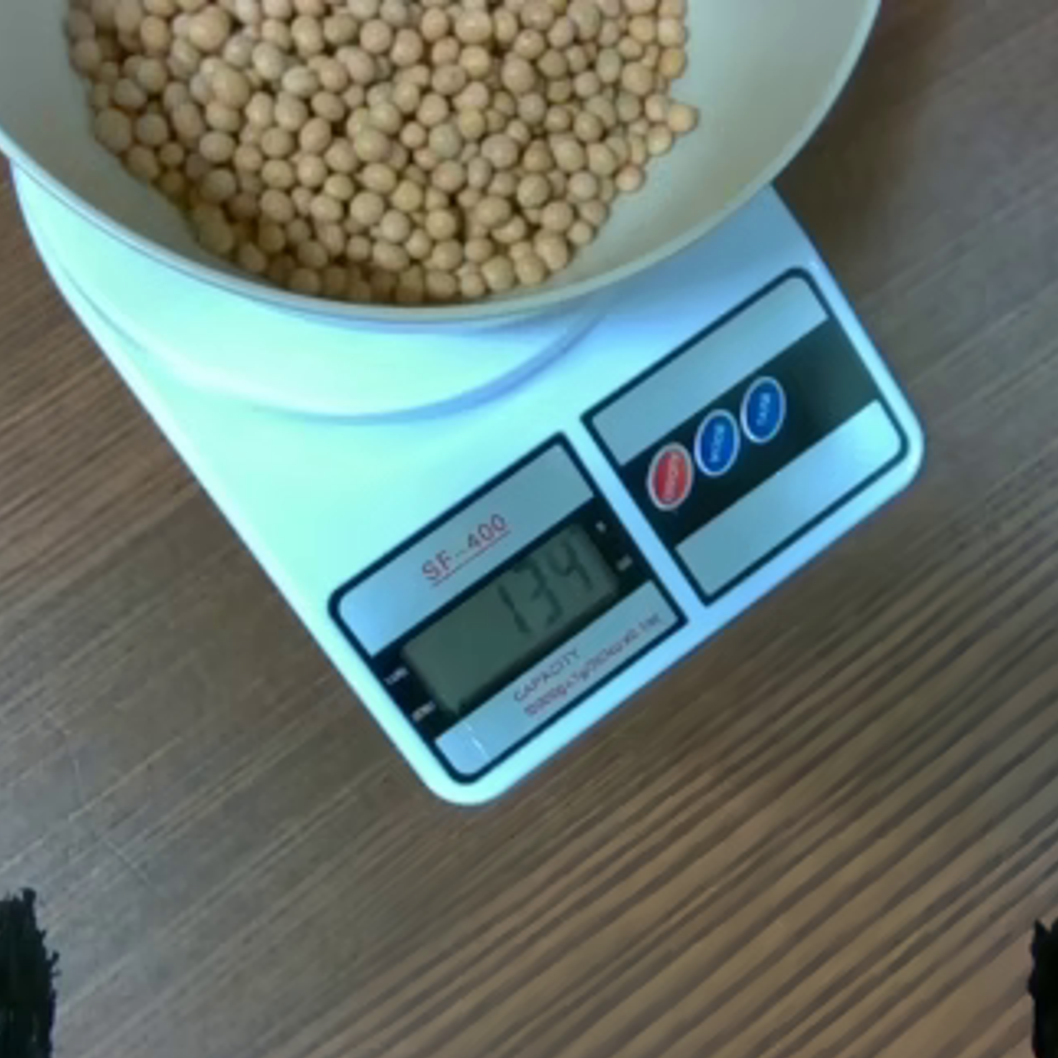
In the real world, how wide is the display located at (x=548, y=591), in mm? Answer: 20
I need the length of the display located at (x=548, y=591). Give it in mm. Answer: 51
